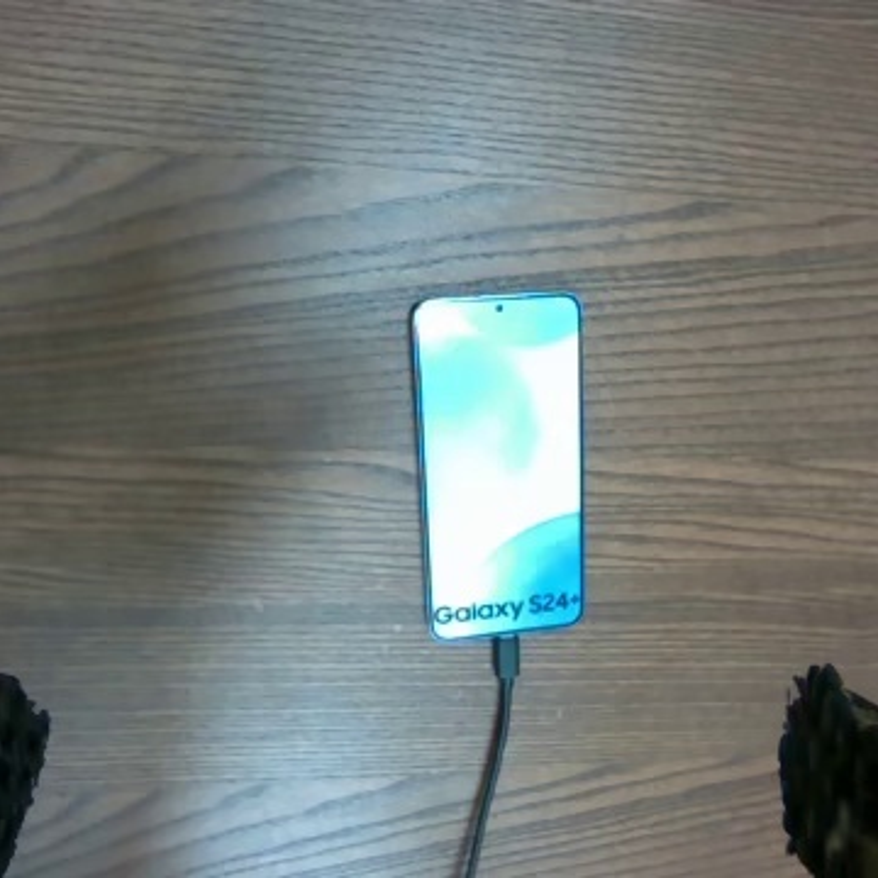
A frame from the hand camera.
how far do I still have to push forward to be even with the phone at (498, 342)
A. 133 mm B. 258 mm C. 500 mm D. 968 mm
B. 258 mm
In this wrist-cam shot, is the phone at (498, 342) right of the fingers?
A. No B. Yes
B. Yes
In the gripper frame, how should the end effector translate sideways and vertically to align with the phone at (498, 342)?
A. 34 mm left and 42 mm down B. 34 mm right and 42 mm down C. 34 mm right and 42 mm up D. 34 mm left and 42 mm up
B. 34 mm right and 42 mm down
